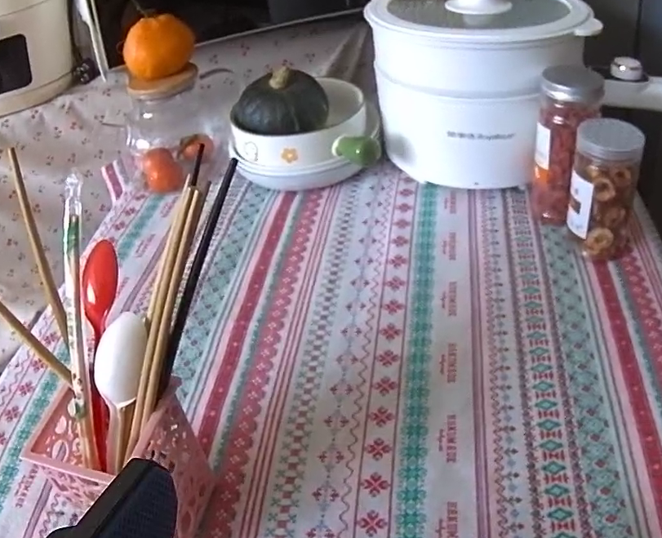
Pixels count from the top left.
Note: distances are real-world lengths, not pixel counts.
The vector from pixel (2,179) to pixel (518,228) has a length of 70.9cm.
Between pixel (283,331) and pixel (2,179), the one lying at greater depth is pixel (2,179).
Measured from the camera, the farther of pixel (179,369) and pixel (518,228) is pixel (518,228).
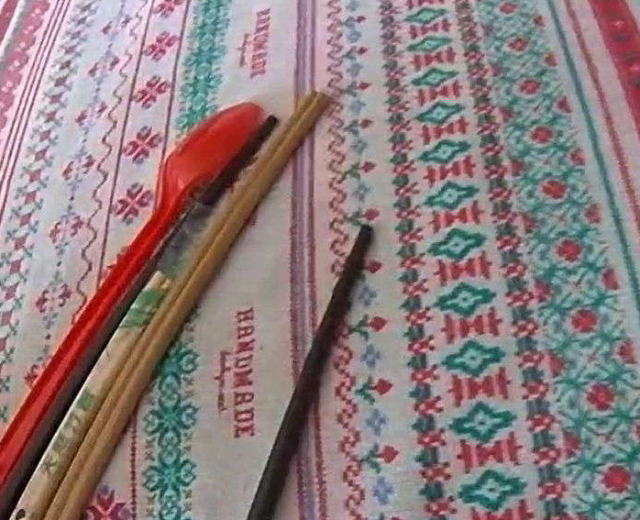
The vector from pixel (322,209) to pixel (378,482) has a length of 9.1cm.
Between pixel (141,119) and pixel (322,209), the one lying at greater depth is pixel (141,119).
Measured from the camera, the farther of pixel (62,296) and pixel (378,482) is pixel (62,296).
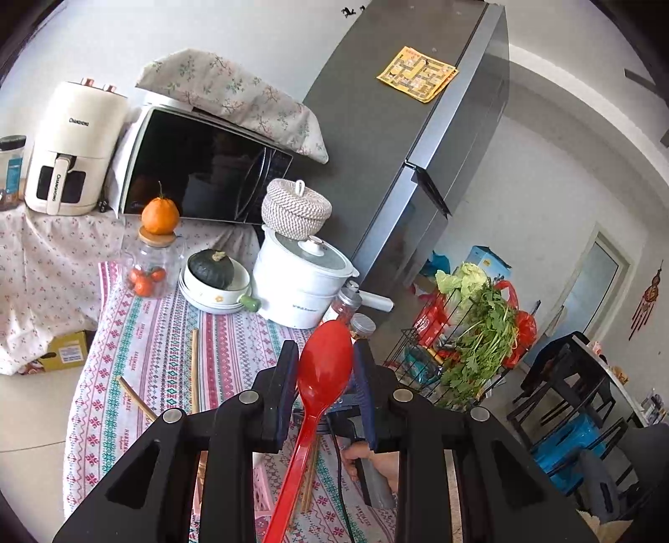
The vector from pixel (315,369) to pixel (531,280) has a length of 341.0cm.
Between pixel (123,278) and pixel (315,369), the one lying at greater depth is pixel (123,278).
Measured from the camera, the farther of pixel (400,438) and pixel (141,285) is pixel (141,285).
